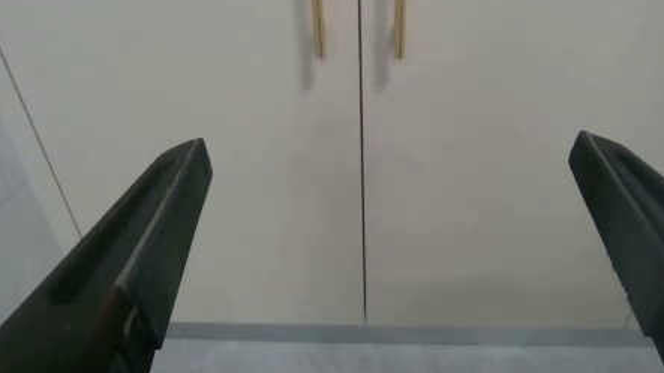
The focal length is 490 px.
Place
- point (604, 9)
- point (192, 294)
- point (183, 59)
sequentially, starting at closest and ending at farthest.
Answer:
1. point (604, 9)
2. point (183, 59)
3. point (192, 294)

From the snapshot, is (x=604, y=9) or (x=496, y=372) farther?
(x=496, y=372)

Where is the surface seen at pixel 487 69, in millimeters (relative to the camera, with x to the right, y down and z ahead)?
(168, -126, 515)

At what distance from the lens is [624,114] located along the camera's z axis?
0.531 meters

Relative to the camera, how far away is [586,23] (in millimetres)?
478

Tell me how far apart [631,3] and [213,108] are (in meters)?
0.457

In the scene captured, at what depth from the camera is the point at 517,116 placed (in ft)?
1.783

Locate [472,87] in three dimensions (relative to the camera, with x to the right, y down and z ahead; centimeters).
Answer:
(15.5, -10.9, 52.9)

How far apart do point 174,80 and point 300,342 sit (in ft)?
1.682

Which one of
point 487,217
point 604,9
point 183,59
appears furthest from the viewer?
point 487,217

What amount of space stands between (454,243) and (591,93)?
10.11 inches

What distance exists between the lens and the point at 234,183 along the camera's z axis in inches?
24.80

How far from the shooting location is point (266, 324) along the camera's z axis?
0.789 m

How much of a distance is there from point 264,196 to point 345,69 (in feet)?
0.673

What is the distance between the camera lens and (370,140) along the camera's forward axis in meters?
0.577

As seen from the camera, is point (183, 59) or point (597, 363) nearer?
point (183, 59)

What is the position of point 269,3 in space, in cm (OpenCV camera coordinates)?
(-6.3, -18.6, 49.4)

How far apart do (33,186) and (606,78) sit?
2.333 feet

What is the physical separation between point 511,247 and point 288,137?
33.7 centimetres

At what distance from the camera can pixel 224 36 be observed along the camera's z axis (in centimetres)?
51.9

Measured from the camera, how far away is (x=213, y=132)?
23.21 inches

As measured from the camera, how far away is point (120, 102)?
57.6 centimetres

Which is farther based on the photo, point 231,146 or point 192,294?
point 192,294
